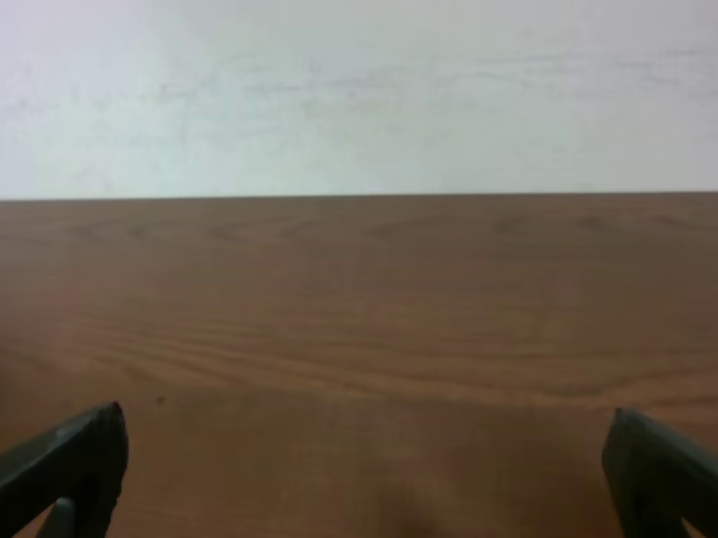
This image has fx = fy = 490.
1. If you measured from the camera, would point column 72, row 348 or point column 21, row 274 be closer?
point column 72, row 348
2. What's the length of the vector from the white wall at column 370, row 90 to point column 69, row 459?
543 millimetres
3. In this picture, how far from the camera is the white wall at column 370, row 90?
562 millimetres
